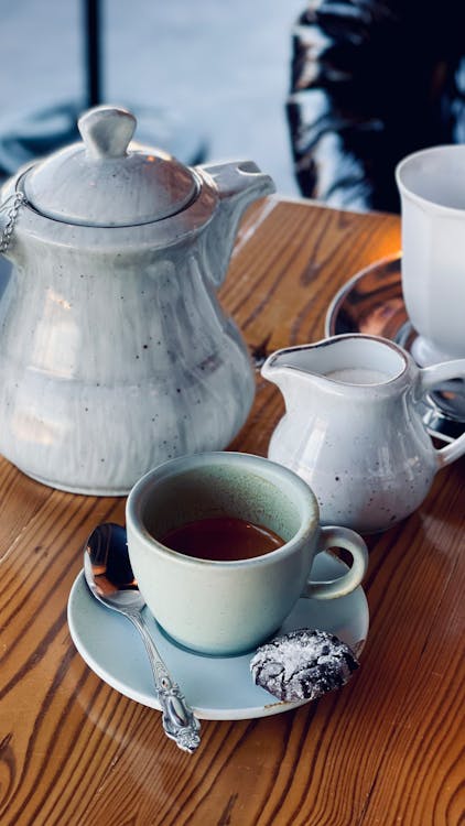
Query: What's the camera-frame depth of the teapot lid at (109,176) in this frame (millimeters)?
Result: 747 millimeters
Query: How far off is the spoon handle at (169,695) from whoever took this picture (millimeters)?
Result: 666 millimeters
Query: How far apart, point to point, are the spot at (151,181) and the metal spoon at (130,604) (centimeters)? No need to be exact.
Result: 20 centimeters
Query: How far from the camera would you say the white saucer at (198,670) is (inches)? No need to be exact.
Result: 27 inches
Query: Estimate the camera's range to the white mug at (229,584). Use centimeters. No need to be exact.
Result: 66 centimeters
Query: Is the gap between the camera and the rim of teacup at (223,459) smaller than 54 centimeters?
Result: no
